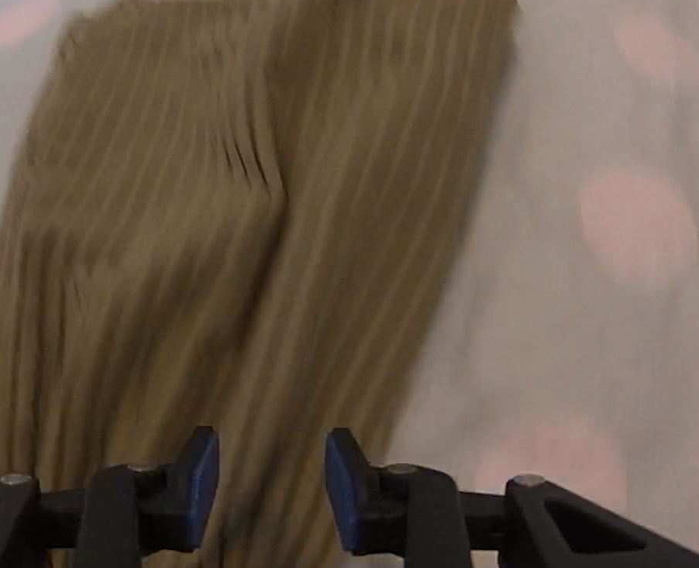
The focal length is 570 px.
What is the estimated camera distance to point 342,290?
0.244 metres

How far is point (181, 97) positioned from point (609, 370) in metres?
0.271

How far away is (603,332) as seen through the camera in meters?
0.254

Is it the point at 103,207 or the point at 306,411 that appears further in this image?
the point at 103,207

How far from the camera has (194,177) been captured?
0.287 metres

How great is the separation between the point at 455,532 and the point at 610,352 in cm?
20.3

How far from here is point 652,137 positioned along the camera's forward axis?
11.79 inches

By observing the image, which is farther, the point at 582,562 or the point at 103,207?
the point at 103,207

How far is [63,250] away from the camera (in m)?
0.267

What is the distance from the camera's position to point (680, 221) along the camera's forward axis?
276 mm

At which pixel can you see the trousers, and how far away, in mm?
[253,184], 258 mm

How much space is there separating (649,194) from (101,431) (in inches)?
11.72

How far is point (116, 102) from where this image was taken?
0.314 meters

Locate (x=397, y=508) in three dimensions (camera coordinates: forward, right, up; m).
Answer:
(0.092, 0.009, -0.037)

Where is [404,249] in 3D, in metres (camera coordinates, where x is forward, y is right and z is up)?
(0.253, 0.024, 0.015)

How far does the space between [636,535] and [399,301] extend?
0.181 m

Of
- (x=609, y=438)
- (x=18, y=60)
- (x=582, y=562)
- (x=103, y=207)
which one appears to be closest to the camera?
(x=582, y=562)

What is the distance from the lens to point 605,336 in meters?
0.254
